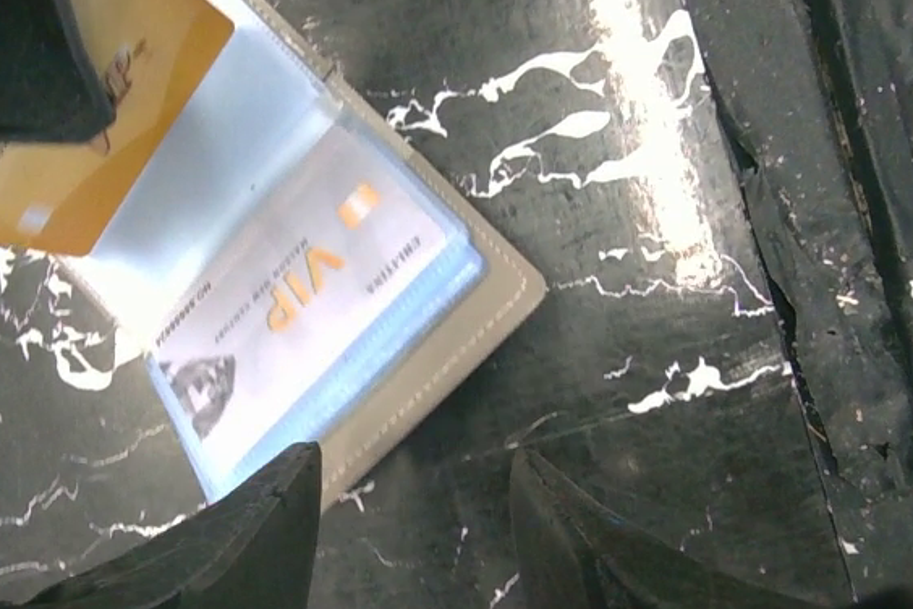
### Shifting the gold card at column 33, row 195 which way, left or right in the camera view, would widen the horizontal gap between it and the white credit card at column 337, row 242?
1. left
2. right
1. left

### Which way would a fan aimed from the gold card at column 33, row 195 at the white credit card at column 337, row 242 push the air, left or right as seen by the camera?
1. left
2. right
2. right

